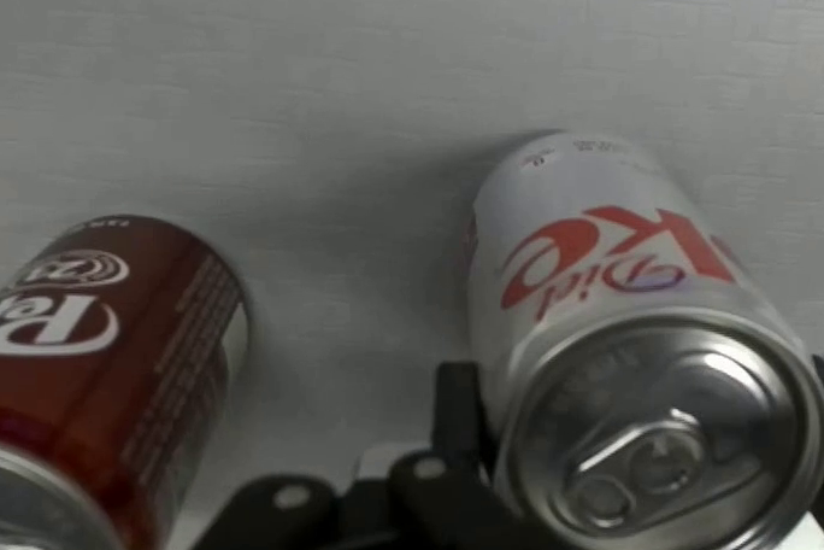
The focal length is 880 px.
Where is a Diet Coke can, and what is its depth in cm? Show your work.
Pixel: (642, 373)
Edges: (495, 466), (741, 272)
Apparent span = sqrt((741 - 495)^2 + (466 - 272)^2) = 313 px
Physical span ≈ 5.3 cm
Depth = focal length * physical span / apparent span = 880 * 5.3 / 313 = 14.9 cm
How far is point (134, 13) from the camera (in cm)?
20.7
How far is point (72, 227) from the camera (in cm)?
22.7
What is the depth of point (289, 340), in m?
0.244
